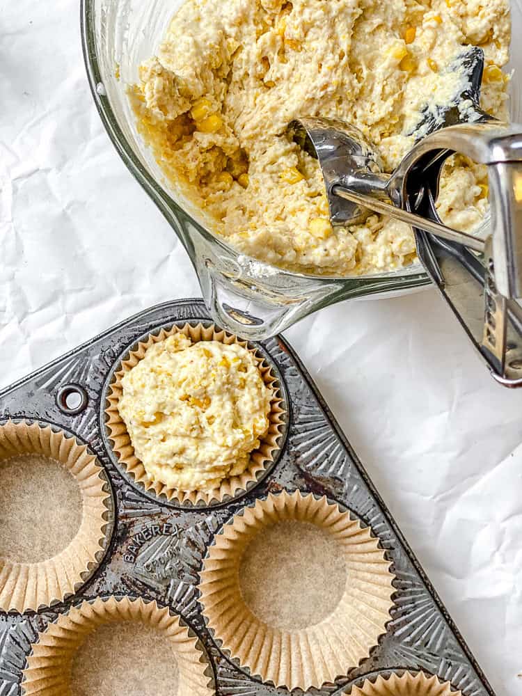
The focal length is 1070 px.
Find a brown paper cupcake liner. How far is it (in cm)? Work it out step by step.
Location: (306, 642)
Edges: (207, 553), (377, 638)
Span in pixels = √((377 − 207)² + (638 − 553)²) = 190 px
Real span ≈ 6.9 cm
Distance from the camera = focal length × real span / span in pixels = 1070 × 6.9 / 190 = 38.9 cm
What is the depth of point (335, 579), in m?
0.403
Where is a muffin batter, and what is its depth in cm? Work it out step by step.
Location: (195, 411)
Edges: (188, 489), (200, 342)
Span in pixels = √((200 − 188)² + (489 − 342)²) = 147 px
Real span ≈ 5.2 cm
Distance from the camera = focal length × real span / span in pixels = 1070 × 5.2 / 147 = 37.9 cm
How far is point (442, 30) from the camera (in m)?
0.328
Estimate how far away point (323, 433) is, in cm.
38.7
